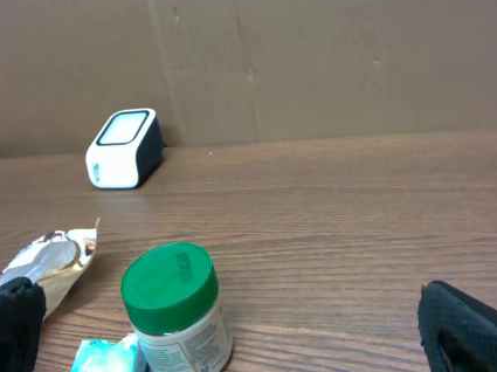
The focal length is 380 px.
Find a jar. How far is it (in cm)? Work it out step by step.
Position in the image: (170, 282)
Edge pixels: (132, 323), (220, 300)
Apparent span = √((220 − 132)² + (323 − 300)²) = 91 px
Actual span ≈ 6.0 cm
Distance from the camera = focal length × actual span / apparent span = 380 × 6.0 / 91 = 25.1 cm
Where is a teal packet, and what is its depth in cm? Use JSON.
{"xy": [95, 353], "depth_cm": 27.7}
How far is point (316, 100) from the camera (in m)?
0.605
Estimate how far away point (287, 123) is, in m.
0.637
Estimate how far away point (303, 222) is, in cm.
43.0
